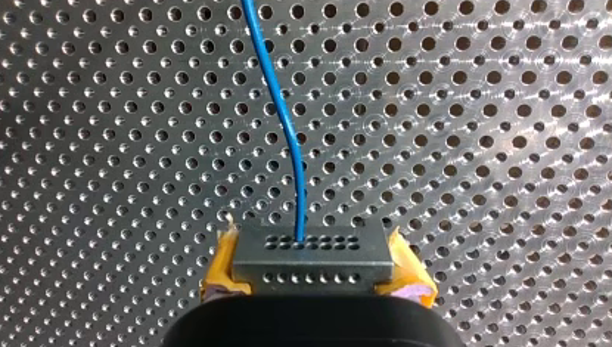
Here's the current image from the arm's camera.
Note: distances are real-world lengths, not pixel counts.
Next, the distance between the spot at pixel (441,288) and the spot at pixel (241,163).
About 0.173 m, straight-line.
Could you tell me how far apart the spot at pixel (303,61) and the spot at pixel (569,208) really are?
It's about 0.199 m.
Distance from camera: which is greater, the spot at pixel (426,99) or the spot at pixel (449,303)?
I'd go with the spot at pixel (449,303).
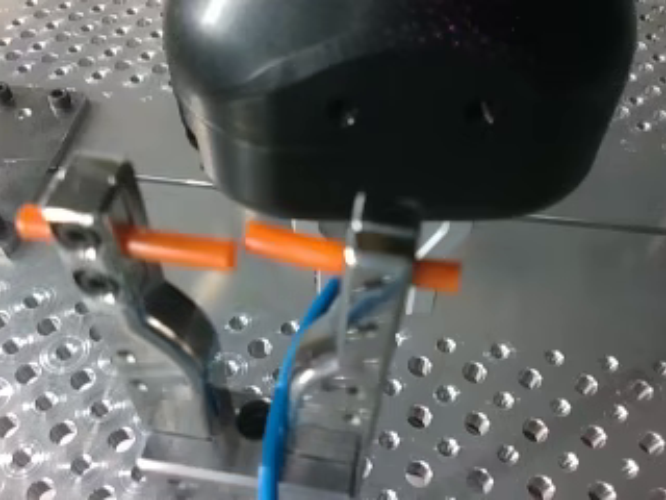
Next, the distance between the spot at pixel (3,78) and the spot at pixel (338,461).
About 0.320 m, straight-line.
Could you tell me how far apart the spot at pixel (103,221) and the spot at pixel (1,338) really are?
It's about 0.211 m.
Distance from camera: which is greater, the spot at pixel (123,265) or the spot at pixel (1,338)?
I'd go with the spot at pixel (1,338).
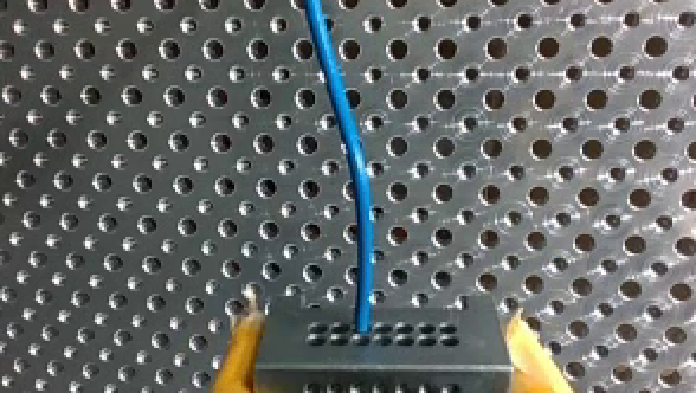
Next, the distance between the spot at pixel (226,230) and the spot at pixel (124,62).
About 0.087 m, straight-line.
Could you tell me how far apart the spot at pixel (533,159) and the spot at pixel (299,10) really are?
It's about 0.115 m.
